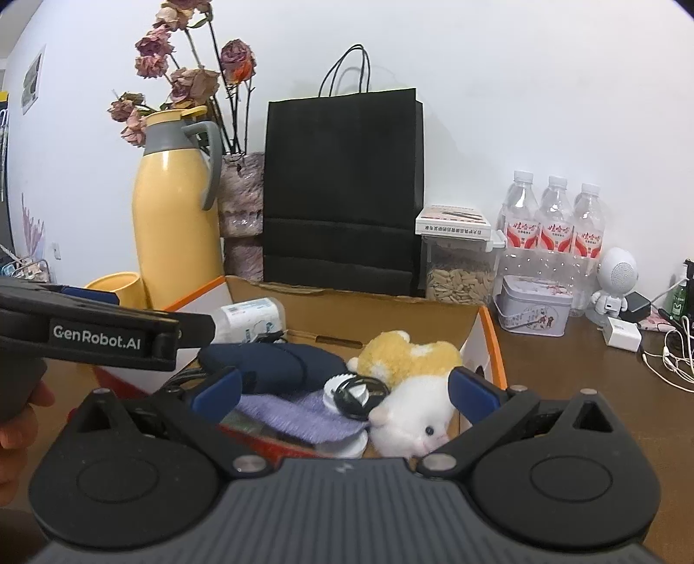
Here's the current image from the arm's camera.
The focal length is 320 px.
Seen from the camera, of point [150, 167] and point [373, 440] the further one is point [150, 167].
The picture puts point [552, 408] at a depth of 8cm.
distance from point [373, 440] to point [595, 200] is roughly 50cm
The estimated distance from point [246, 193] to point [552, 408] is 53cm.
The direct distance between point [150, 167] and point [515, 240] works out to 56cm.
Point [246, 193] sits 52cm from the camera.
